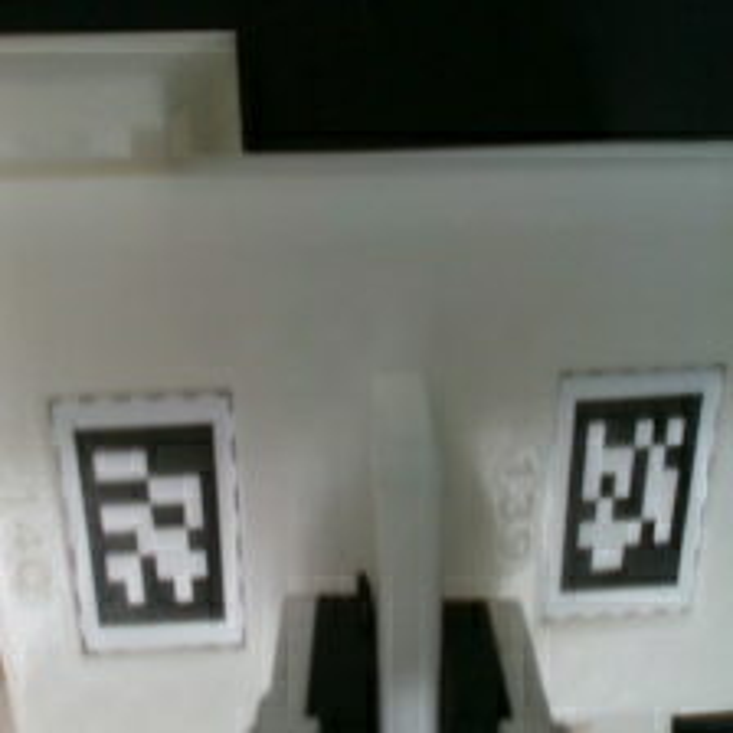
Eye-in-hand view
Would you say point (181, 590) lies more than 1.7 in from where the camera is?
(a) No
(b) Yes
(b) Yes
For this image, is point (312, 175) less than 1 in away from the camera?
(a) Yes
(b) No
(b) No
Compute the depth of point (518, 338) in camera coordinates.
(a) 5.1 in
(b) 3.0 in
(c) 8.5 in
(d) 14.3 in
(b) 3.0 in
